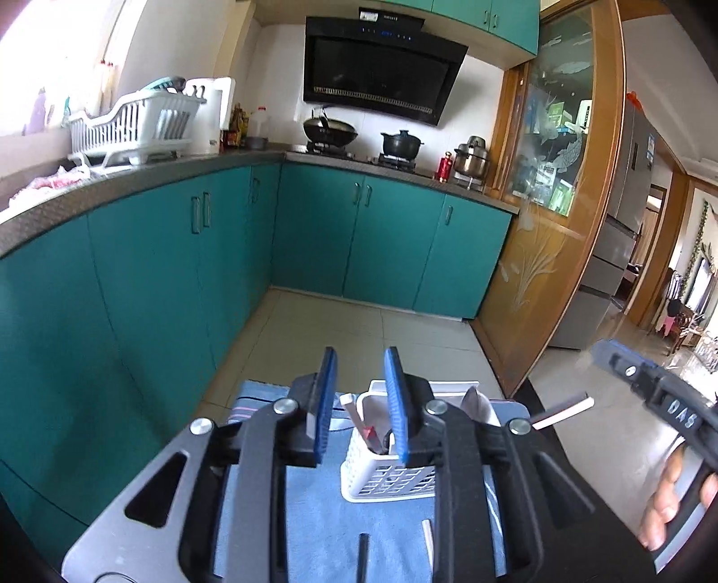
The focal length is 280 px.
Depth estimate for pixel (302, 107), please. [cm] Estimated at 154.9 centimeters.
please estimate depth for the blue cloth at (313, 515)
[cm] About 24.3 centimeters.
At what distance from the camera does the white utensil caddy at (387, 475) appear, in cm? The white utensil caddy at (387, 475) sits about 22.2 centimeters away.
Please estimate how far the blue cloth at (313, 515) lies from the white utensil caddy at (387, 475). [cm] My estimate is 12.6 centimeters.
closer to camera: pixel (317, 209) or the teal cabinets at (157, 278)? Going with the teal cabinets at (157, 278).
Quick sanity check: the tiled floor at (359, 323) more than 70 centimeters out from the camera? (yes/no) yes
